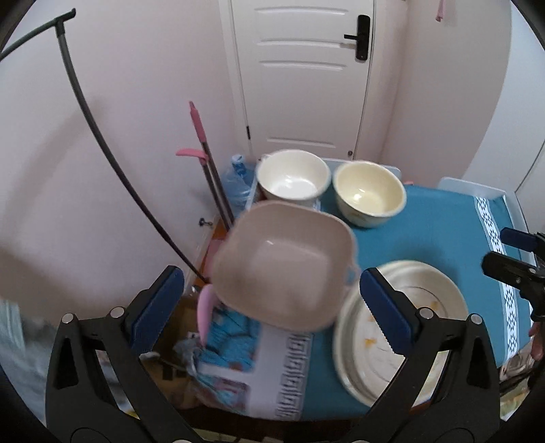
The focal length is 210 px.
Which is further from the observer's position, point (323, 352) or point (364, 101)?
point (364, 101)

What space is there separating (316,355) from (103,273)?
2.165 feet

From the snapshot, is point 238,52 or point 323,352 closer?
point 323,352

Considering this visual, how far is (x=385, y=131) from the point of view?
1.079 metres

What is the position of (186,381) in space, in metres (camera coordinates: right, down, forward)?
(-0.305, 0.587, 0.529)

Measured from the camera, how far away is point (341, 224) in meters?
0.253

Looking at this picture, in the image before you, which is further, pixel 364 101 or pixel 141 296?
pixel 364 101

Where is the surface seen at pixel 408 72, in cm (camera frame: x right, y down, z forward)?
(70.2, -74.5, 71.9)

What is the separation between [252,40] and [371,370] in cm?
141.7

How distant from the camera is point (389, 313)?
0.076 m

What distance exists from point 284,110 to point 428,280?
130.8 cm

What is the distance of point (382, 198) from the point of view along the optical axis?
339mm

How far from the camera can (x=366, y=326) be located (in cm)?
21.7

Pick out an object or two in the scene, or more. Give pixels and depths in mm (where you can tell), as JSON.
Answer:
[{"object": "dark curved rod", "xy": [102, 143]}, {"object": "square beige bowl", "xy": [283, 262], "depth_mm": 302}, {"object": "pink-handled mop", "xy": [202, 155], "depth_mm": 569}, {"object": "white bowl", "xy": [293, 177], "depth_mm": 370}, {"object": "cream bowl", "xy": [370, 193], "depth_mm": 342}]

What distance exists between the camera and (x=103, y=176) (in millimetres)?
450

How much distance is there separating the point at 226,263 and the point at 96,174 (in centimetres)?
50.3

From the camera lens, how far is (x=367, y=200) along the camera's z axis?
0.342 metres

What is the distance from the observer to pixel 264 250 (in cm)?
31.1
